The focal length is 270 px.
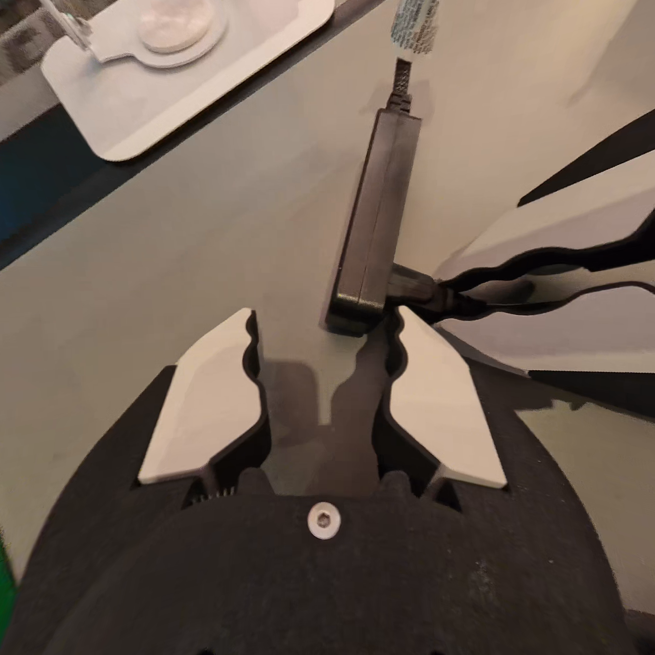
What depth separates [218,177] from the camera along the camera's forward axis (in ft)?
0.646

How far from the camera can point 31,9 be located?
60.82 inches

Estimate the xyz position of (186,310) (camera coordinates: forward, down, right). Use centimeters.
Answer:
(17.6, -1.1, -9.0)

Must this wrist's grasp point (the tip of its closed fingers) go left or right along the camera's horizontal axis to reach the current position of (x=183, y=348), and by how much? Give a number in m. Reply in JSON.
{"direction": "left", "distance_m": 0.088}

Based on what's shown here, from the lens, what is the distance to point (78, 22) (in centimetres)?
21.3

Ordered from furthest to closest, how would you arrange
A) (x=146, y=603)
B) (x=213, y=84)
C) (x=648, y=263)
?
(x=213, y=84)
(x=648, y=263)
(x=146, y=603)

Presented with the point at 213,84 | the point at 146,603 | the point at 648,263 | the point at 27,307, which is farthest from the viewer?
the point at 213,84

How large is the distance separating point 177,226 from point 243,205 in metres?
0.049

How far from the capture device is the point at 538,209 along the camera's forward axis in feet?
0.352

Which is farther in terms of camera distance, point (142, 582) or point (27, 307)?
point (27, 307)

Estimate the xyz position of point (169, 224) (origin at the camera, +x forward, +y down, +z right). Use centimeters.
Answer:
(19.2, -7.2, -11.1)

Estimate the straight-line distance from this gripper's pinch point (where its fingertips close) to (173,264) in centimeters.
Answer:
11.5

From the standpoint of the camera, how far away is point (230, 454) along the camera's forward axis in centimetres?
6.4

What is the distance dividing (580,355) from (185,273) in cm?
20.5

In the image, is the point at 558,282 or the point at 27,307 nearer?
the point at 558,282

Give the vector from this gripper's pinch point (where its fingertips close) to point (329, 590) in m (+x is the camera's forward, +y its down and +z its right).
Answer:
(-0.102, 0.048, 0.001)

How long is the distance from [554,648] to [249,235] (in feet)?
0.648

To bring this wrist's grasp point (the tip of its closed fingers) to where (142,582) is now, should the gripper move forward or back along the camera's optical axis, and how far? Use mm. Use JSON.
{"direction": "back", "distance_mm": 102}

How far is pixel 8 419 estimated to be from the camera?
17.2cm

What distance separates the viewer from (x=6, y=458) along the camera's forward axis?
6.54 inches

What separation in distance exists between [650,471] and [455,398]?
132 mm

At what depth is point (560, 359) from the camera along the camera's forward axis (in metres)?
0.097

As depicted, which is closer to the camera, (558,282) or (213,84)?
(558,282)

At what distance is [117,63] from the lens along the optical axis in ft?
0.757

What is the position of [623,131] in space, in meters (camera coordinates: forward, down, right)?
(0.091, -0.065, 0.098)

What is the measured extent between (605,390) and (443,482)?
0.227 feet

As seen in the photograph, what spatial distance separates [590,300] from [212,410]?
0.405 ft
